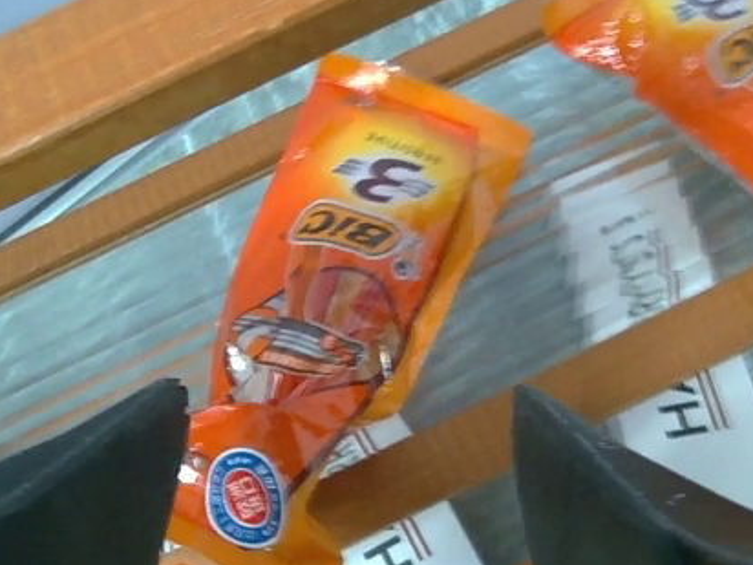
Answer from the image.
Q: Looking down the gripper's axis, how far ahead of the tips is the orange pack at <397, 172>? Use meters.
A: 0.089 m
Q: Exercise: find the lateral displacement from the fingertips to the orange pack at <397, 172>. Use meters.
A: 0.011 m to the right
